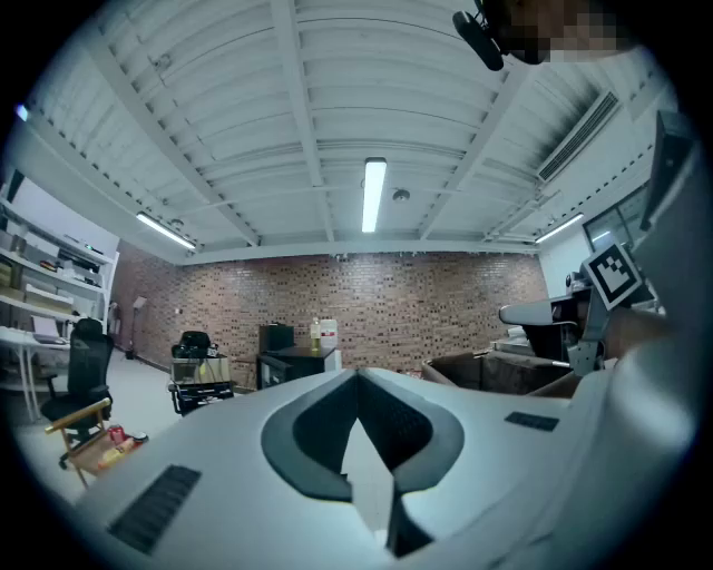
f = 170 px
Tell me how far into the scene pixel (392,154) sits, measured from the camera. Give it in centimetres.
Somewhere near 204.6 centimetres.

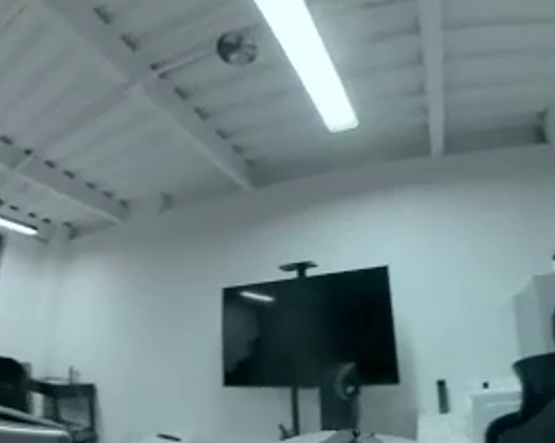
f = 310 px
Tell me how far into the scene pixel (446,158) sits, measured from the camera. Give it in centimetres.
Somewhere near 286.0 centimetres.

